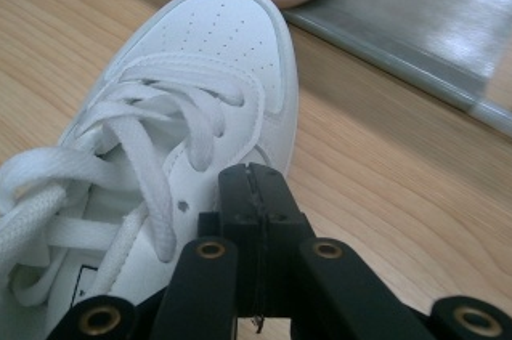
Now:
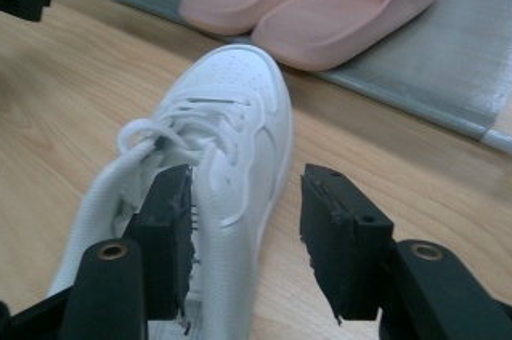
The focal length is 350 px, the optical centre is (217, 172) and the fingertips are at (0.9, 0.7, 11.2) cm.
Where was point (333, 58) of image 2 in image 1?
out of view
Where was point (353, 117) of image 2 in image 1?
[321, 76]
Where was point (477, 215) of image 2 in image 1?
[459, 210]
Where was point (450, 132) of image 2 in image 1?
[434, 99]
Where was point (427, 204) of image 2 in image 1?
[405, 195]
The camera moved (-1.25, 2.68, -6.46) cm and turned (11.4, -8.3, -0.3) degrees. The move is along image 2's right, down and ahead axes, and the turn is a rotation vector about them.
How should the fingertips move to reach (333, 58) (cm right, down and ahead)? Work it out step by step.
Match in image 1: out of view, so can't triangulate
Depth by eye ≈ 29.1 cm
Right of the camera = (x − centre x) × depth ÷ focal length = (333 − 217) × 29.1 ÷ 350 = 9.6 cm
Down from the camera = (y − centre y) × depth ÷ focal length = (58 − 172) × 29.1 ÷ 350 = -9.5 cm
Offset = (right, down, depth) − fingertips = (9.6, -9.5, 29.1) − (0.9, 0.7, 11.2) = (8.7, -10.2, 17.9) cm
Between the fingers? no
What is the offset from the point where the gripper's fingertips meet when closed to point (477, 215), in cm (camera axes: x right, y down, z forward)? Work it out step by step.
Match in image 1: (459, 210)
Lens distortion: small
Without the rotation = (459, 210) rotated by (-11.4, 8.3, 0.3) degrees = (557, 295)
Disparity in x = 557 − 477 = 80 px
Pixels from centre = 557 − 217 = 340 px
Depth = (focal length × move right − pixels from centre × move ahead) ÷ disparity = (350 × (-1.25) − 340 × (-6.46)) ÷ 80 = (-437.5 − (-2196.4)) ÷ 80 = 1758.9 ÷ 80 = 22.0 cm
Right of the camera ≈ 16.5 cm
Down from the camera ≈ 2.8 cm
Offset = (right, down, depth) − fingertips = (16.5, 2.8, 22.0) − (0.9, 0.7, 11.2) = (15.6, 2.1, 10.8) cm
Between the fingers? no
